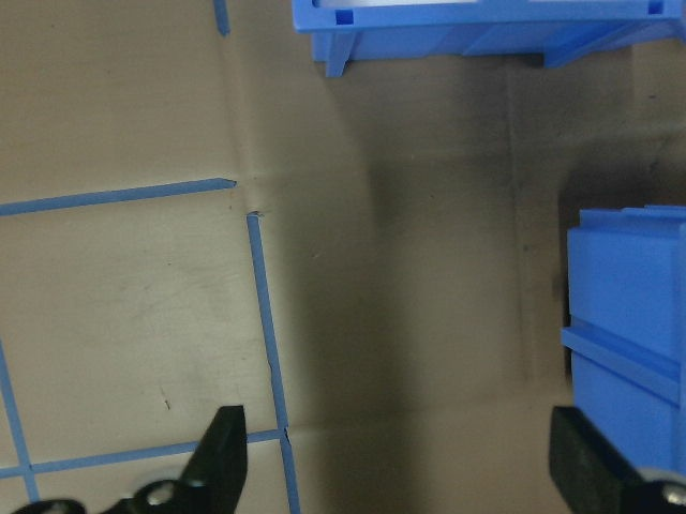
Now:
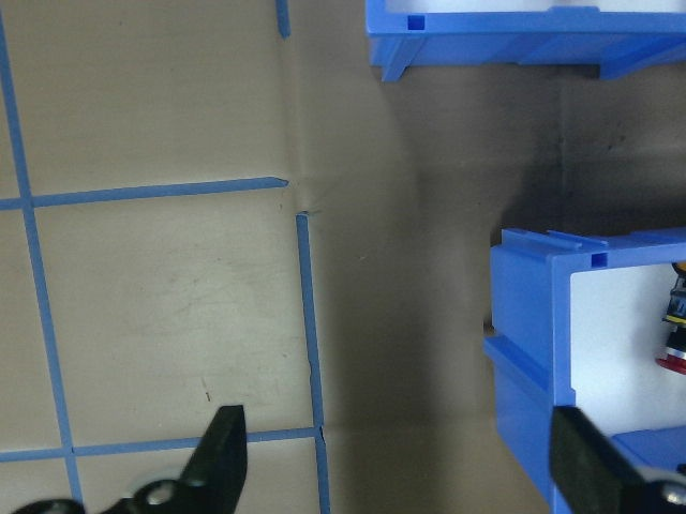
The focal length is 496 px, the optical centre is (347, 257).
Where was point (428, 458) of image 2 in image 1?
[393, 453]
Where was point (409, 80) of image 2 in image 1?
[355, 75]
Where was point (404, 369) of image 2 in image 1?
[365, 366]
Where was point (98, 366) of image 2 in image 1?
[51, 380]
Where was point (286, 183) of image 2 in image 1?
[234, 184]
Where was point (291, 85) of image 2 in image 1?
[233, 83]
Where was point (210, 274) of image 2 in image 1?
[162, 280]
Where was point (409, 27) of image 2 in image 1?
[338, 21]
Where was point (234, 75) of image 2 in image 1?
[174, 75]
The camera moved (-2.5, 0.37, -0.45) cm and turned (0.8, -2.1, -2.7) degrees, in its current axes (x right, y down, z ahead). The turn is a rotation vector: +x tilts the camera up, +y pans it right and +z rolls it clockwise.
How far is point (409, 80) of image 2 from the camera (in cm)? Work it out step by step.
Same point in image 1: (355, 75)
Lens distortion: small
Without the rotation = (355, 75) rotated by (-0.8, 2.1, 2.7) degrees = (381, 84)
Disparity in x = 381 - 409 = -28 px
Pixels from centre = 381 - 347 = 34 px
Depth = (focal length × move right - pixels from centre × move ahead) / disparity = (496 × (-2.5) - 34 × (-0.45)) / (-28) = (-1240 - (-15.3)) / (-28) = -1224.7 / (-28) = 43.7 cm
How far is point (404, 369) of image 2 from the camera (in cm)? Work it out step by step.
Same point in image 1: (365, 366)
Lens distortion: small
Without the rotation = (365, 366) rotated by (-0.8, 2.1, 2.7) degrees = (378, 375)
Disparity in x = 378 - 404 = -26 px
Pixels from centre = 378 - 347 = 31 px
Depth = (focal length × move right - pixels from centre × move ahead) / disparity = (496 × (-2.5) - 31 × (-0.45)) / (-26) = (-1240 - (-13.95)) / (-26) = -1226.05 / (-26) = 47.2 cm
